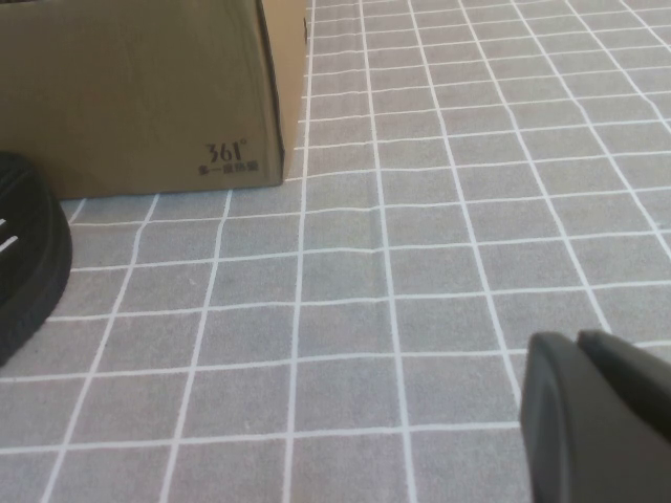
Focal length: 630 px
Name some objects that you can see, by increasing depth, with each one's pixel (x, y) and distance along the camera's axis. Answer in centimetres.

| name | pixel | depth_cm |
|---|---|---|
| black round object | [36, 247] | 34.4 |
| brown cardboard box | [105, 96] | 36.4 |

